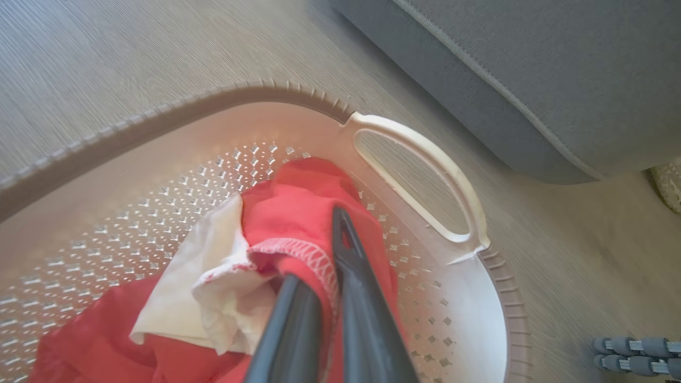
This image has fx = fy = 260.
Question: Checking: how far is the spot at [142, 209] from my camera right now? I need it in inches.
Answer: 6.0 in, roughly.

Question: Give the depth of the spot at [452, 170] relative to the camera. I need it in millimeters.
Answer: That's 143 mm.

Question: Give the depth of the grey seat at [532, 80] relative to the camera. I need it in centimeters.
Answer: The depth is 27.5 cm.

